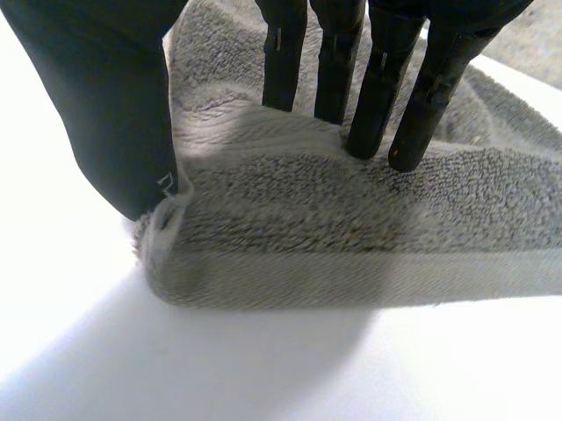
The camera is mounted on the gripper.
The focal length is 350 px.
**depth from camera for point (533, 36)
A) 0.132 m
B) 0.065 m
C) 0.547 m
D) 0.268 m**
C

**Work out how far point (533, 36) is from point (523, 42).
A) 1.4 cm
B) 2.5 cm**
A

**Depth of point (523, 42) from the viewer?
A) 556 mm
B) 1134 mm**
A

